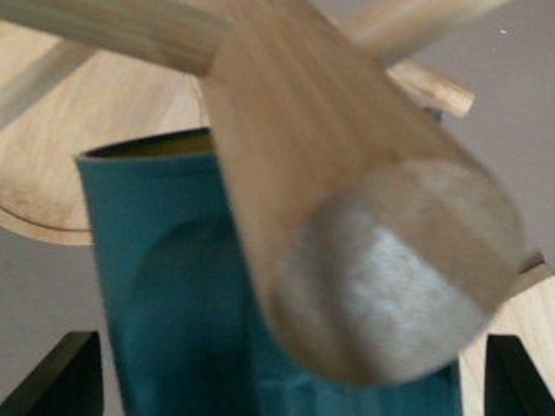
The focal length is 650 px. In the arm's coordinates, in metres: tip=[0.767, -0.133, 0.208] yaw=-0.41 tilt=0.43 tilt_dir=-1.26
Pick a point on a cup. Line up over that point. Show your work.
Cup: pixel (197, 390)
Going straight down, the gripper lands at: (199, 101)
Gap right in the image ≈ -0.025 m
Gap up in the image ≈ 0.049 m (measured in the arm's xy plane; from this camera angle, the point appears below the landing spot)
Image right, in the arm's axes = (cos(yaw), sin(yaw)) = (cos(-0.41), sin(-0.41)) = (0.917, -0.399)
Image up, in the arm's axes = (-sin(yaw), cos(yaw)) = (0.399, 0.917)
Move = gap right × image right + gap up × image up = -0.025 × (0.917, -0.399) + 0.049 × (0.399, 0.917) = (-0.003, 0.055) m
Goal = tip + move = (0.767, -0.133) + (-0.003, 0.055) = (0.764, -0.078) m
Distance to move = √((-0.003)² + 0.055²) = 0.055 m
Lined up to begin with (within 0.02 m)? 0.055 ≥ 0.02, so no
